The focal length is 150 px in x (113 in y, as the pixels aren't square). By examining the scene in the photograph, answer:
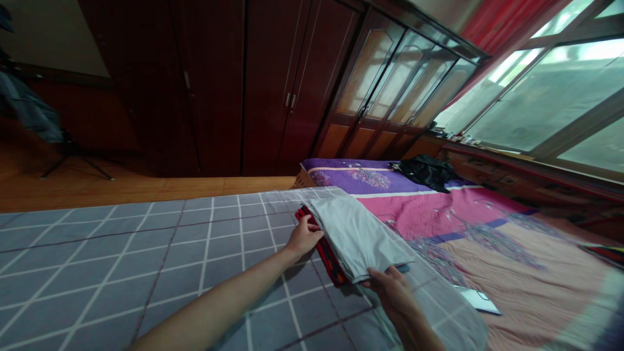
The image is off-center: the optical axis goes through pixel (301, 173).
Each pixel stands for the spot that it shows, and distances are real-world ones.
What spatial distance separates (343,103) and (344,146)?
585mm

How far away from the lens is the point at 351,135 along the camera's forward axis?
1707 millimetres

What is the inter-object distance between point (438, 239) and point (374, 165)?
0.923m

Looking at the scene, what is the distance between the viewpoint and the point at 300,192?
0.600m

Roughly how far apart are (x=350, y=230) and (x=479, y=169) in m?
2.259

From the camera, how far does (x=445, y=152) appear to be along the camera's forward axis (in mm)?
1941

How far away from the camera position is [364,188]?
3.476 ft

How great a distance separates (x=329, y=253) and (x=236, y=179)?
1549mm

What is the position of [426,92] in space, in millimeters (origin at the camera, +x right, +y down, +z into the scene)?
(1326, -1140, 1616)

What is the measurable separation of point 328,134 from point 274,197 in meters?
1.326

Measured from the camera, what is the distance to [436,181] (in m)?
1.356

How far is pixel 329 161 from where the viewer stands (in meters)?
1.325

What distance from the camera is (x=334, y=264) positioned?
340 millimetres

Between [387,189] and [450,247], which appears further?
[387,189]

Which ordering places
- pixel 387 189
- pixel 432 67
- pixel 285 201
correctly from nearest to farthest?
pixel 285 201 → pixel 387 189 → pixel 432 67

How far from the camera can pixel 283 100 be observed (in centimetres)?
126.8

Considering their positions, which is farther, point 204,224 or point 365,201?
point 365,201

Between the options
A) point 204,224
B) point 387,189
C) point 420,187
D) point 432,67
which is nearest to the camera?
point 204,224

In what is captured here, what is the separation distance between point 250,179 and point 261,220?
1346 millimetres

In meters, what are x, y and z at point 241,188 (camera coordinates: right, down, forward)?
(-0.619, 0.201, 1.554)

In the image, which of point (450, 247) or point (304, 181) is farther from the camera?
point (304, 181)

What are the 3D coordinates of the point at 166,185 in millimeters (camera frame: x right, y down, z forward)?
(-1288, 148, 1451)

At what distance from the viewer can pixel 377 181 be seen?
1.192m
